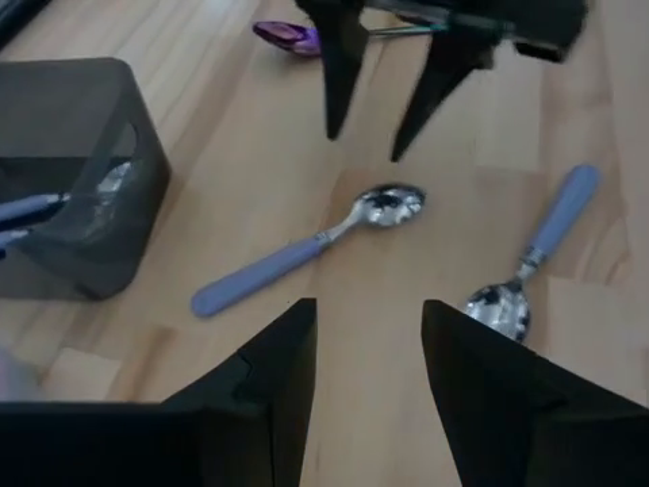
Say which is nearer to the lens: pixel (43, 376) or pixel (564, 168).
pixel (43, 376)
Say which is nearer to the lens: pixel (614, 130) or pixel (522, 314).
pixel (522, 314)
Say which is nearer to the lens: pixel (586, 119) or pixel (468, 371).
pixel (468, 371)
Depth of pixel (538, 135) from the viewer in mm? Number only.
315
Q: distance between pixel (614, 130) and pixel (564, 168) in mm? Number only.
56
